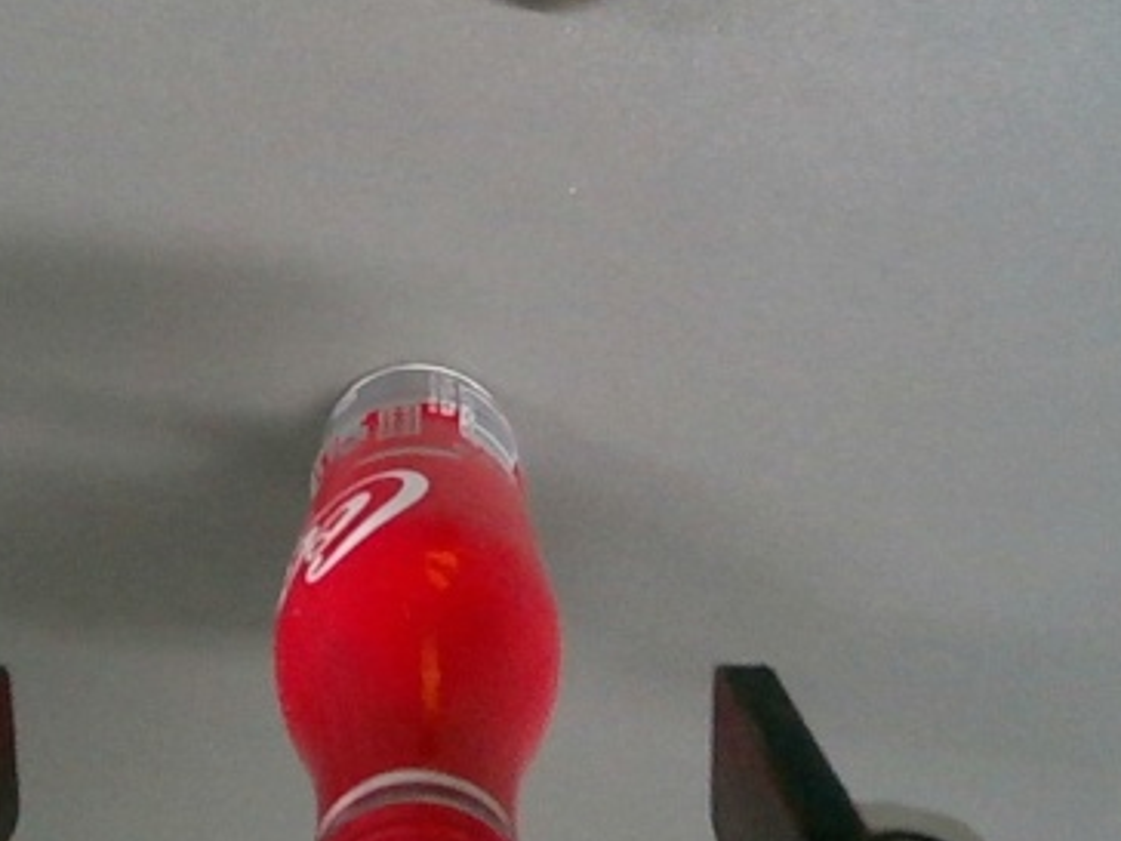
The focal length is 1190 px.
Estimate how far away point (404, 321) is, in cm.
31.3
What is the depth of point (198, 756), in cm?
33.5
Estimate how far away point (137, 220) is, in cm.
30.6
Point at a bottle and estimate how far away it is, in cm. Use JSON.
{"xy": [417, 728], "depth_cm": 16.4}
